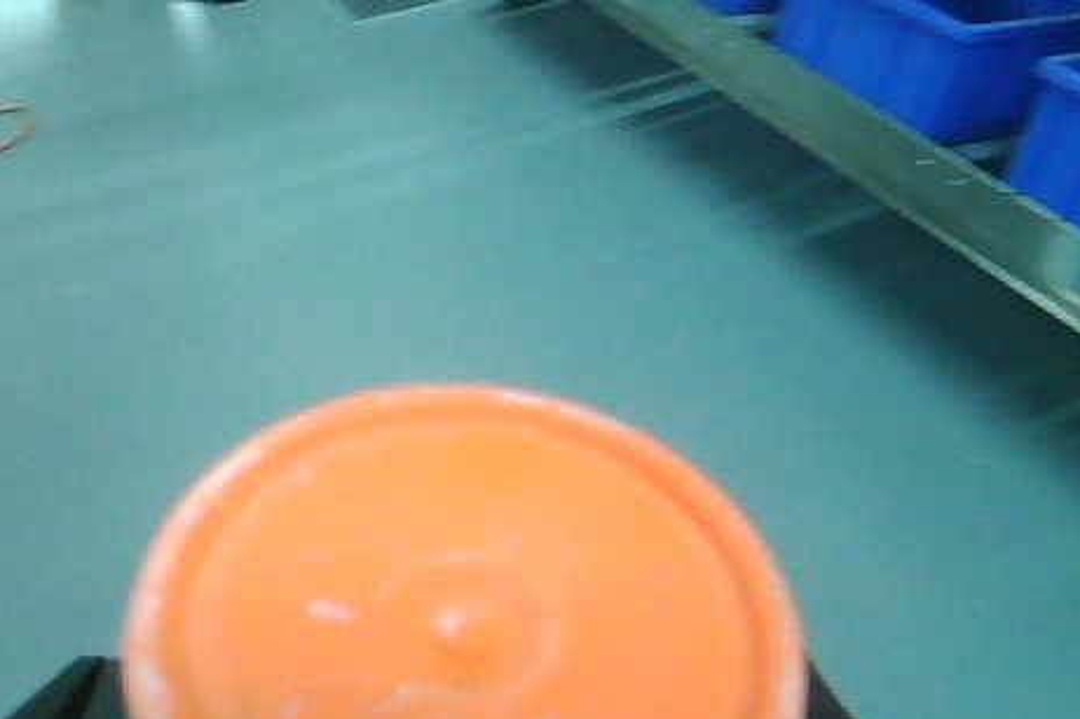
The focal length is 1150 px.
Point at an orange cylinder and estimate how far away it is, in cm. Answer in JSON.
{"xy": [465, 661], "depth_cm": 8.9}
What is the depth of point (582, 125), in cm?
240.7
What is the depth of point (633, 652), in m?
0.09
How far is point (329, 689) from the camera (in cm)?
8.7
